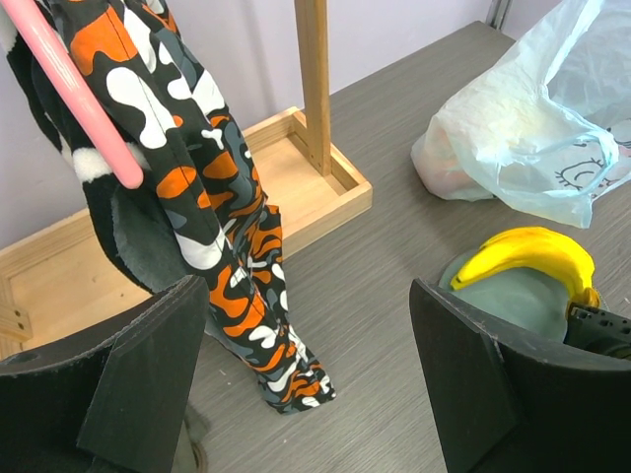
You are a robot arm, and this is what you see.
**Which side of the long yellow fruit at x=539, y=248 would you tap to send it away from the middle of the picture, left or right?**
left

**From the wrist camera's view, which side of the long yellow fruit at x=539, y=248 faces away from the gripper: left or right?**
right

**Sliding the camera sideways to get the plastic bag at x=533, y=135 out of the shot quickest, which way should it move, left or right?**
left

